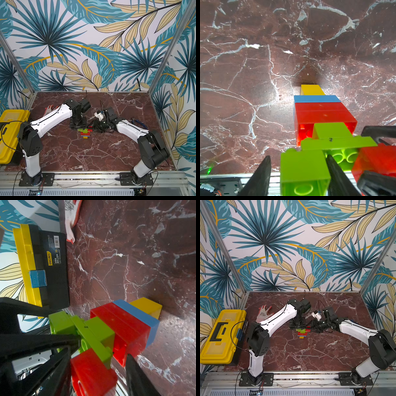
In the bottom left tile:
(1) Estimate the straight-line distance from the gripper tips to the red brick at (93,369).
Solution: Looks like 0.7 inches.
